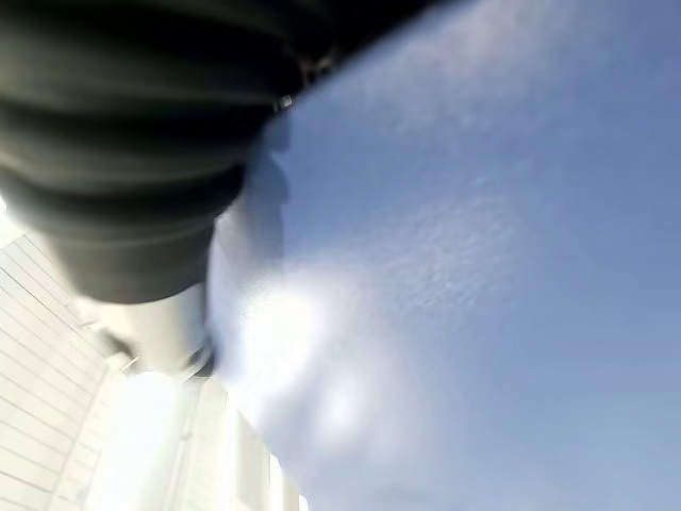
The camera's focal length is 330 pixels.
Work out how far the surface at [165, 254] is from the camera's viewpoint. Measure in millimetres. Roughly is fine. Return JSON. Answer: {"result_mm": 96}
Work out how far the surface at [461, 401] is from the camera's viewpoint. Measure in millimetres. Roughly is fine. Return JSON. Answer: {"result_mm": 94}
Work out how far the surface at [125, 73] is from the camera's viewpoint. Measure in millimetres. Roughly is fine. Return JSON. Answer: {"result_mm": 47}
Work out how far the surface at [283, 119] is from the camera's viewpoint. Measure in millimetres. Roughly is fine. Return JSON. Answer: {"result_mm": 69}
Work out how far the surface at [481, 290] is from the camera's viewpoint. Measure in millimetres. Roughly is fine. Return JSON. Answer: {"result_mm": 72}
Work out how far the surface at [111, 218] is from the camera's viewpoint. Measure in millimetres. Roughly is fine. Return JSON. Answer: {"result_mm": 72}
Compute the depth of the surface at [295, 297] in camera coordinates. Measure in millimetres. Roughly is fine. Return JSON. Answer: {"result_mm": 99}
